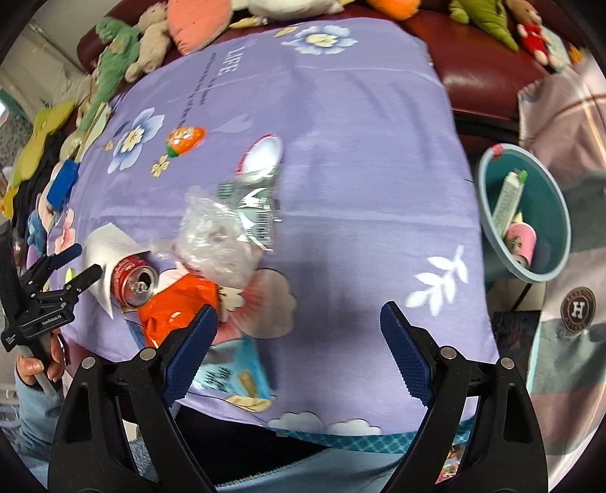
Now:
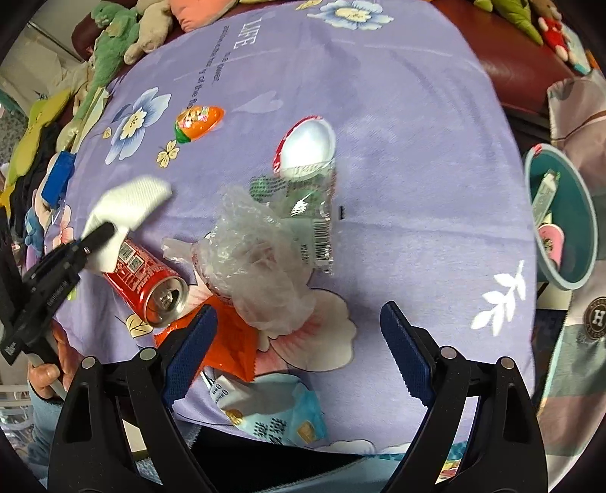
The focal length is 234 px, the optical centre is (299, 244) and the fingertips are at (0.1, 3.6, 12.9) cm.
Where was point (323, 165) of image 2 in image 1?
[268, 170]
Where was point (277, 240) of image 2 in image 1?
[227, 224]
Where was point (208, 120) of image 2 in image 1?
[193, 138]
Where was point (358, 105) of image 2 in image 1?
[309, 122]
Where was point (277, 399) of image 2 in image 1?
[228, 355]
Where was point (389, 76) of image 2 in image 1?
[340, 95]
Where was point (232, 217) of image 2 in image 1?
[195, 209]
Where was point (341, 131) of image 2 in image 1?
[292, 144]
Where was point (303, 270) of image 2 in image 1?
[253, 253]
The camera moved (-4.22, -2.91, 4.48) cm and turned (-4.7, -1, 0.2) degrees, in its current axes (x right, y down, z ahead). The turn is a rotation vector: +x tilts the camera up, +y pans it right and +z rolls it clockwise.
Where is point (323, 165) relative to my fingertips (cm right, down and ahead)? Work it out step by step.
Match in image 1: (268, 170)
Lens distortion: small
With the camera's turn undone = (268, 170) rotated by (4.7, 1, -0.2) degrees = (271, 149)
Shift in x = 271 - 323 = -52 px
Pixels from centre = 271 - 299 = -28 px
Depth = (focal length × move right - pixels from centre × move ahead) / shift = (234 × (-4.22) - (-28) × 4.48) / (-52) = (-987.48 - (-125.44)) / (-52) = -862.04 / (-52) = 16.6 cm
Right of the camera ≈ 1.8 cm
Down from the camera ≈ -5.8 cm
From the fingertips = (right, down, depth) - fingertips = (1.8, -5.8, 16.6) - (0.1, 3.6, 12.9) = (1.7, -9.4, 3.7) cm
Between the fingers? no
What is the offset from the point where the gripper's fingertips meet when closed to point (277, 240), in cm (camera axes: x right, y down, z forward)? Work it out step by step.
Match in image 1: (227, 224)
Lens distortion: too large to triangulate
Depth by eye ≈ 14.0 cm
Right of the camera = (x - centre x) × depth / focal length = (277 - 299) × 14.0 / 234 = -1.3 cm
Down from the camera = (y - centre y) × depth / focal length = (240 - 244) × 14.0 / 234 = -0.2 cm
From the fingertips = (right, down, depth) - fingertips = (-1.3, -0.2, 14.0) - (0.1, 3.6, 12.9) = (-1.4, -3.8, 1.1) cm
Between the fingers? no
